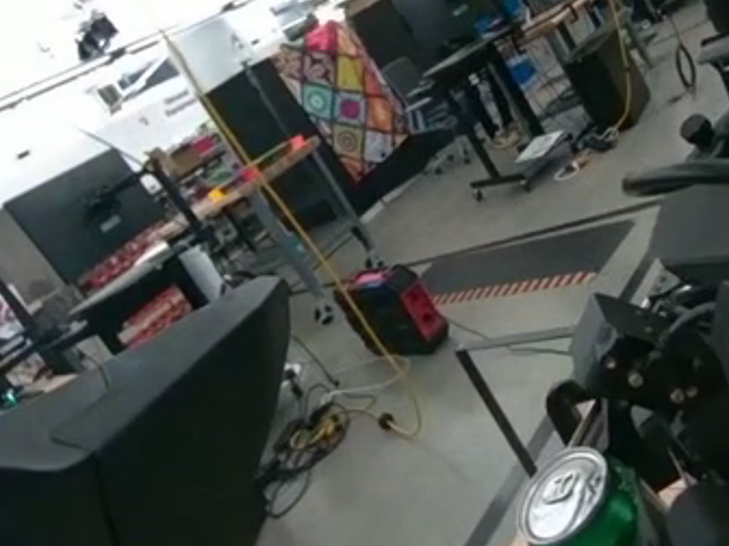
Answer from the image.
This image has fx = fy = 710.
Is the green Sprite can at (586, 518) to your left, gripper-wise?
no
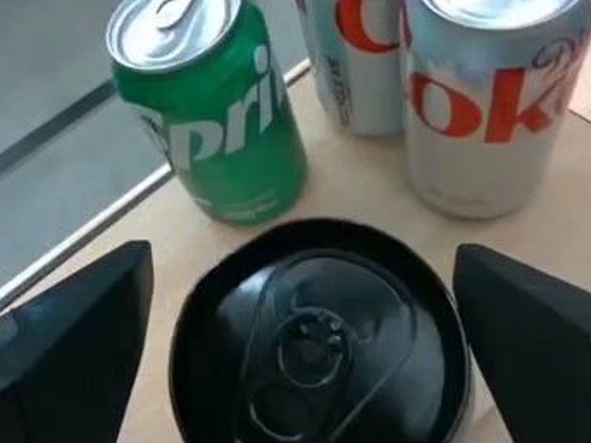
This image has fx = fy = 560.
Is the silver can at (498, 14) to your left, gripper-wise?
no
